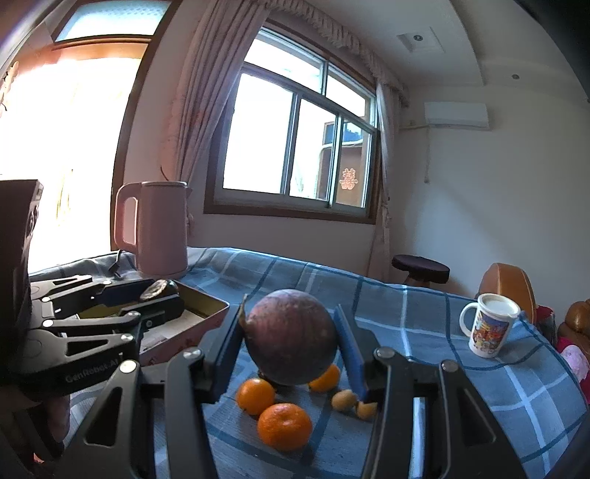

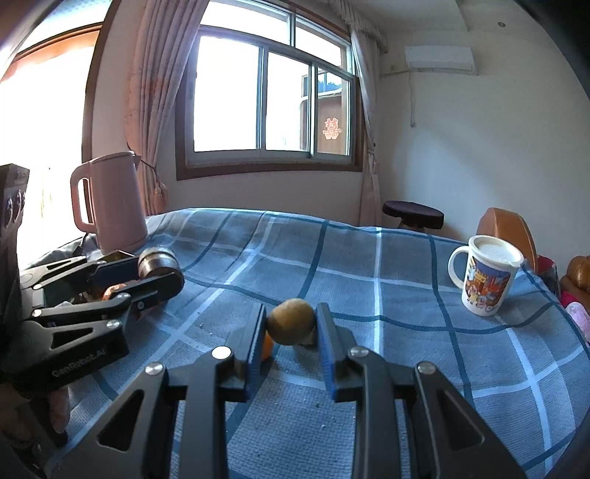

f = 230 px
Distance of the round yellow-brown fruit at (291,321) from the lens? 10.9 cm from the camera.
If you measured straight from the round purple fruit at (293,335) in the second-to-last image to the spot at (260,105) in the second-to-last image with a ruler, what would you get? About 166.7 cm apart.
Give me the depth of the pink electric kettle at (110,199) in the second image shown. The pink electric kettle at (110,199) in the second image shown sits about 37.2 cm away.
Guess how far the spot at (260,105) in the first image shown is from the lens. 135.1 cm from the camera.
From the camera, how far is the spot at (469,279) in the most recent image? That's 24.7 cm.
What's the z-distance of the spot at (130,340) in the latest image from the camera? Approximately 19.8 cm.
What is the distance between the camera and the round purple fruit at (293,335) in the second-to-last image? Somewhere near 9.1 cm.
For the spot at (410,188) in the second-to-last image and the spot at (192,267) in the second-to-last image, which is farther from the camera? The spot at (410,188) in the second-to-last image is further.
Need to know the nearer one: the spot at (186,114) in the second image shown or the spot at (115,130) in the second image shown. That's the spot at (115,130) in the second image shown.
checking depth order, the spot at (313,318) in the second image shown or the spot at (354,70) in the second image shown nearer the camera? I'd say the spot at (313,318) in the second image shown.
